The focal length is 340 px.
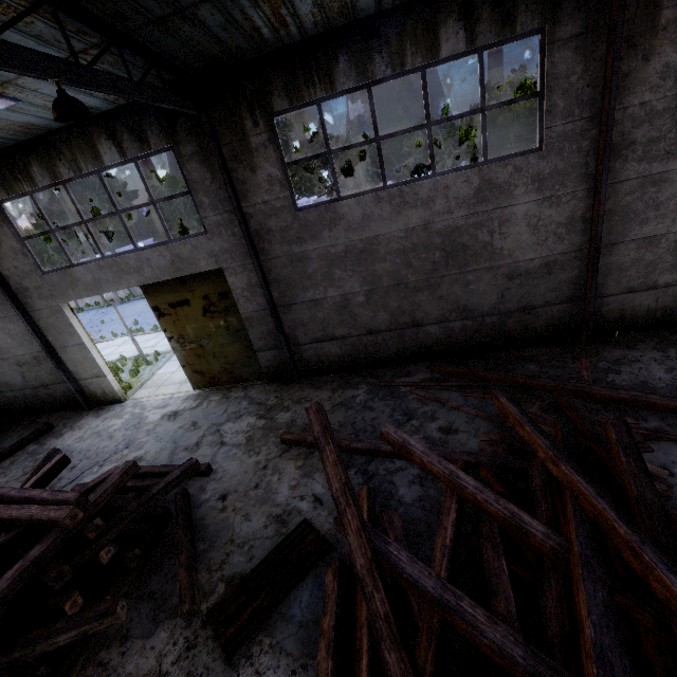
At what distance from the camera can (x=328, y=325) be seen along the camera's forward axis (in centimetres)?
967

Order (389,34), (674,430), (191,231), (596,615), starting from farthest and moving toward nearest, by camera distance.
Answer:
1. (191,231)
2. (389,34)
3. (674,430)
4. (596,615)

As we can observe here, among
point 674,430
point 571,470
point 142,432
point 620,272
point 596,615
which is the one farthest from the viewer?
point 142,432

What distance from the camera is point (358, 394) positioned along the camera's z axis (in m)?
9.28

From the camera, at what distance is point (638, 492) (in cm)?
403

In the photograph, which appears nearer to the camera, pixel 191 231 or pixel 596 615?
pixel 596 615

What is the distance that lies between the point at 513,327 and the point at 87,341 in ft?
43.0

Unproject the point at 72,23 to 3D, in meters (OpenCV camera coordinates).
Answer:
(-3.52, -4.16, 4.48)

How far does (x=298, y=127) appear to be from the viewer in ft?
83.5

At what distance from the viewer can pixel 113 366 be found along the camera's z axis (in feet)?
49.5

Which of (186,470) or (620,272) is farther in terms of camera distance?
(620,272)

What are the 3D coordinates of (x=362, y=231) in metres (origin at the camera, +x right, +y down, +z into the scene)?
(0.59, -2.64, 8.34)

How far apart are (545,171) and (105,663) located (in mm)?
11724

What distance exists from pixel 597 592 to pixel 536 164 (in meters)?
7.59

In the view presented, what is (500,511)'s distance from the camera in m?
4.30

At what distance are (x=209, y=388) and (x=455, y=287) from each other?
8462 mm

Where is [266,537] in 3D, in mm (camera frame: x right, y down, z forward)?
(-1310, 3606, 6121)

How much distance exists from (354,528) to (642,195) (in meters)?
8.93

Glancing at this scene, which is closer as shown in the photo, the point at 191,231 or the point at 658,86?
the point at 658,86

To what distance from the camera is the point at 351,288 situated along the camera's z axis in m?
9.07

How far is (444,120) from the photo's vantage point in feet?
23.4

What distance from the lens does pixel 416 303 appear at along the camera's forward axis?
9047 millimetres

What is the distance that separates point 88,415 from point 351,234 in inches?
440
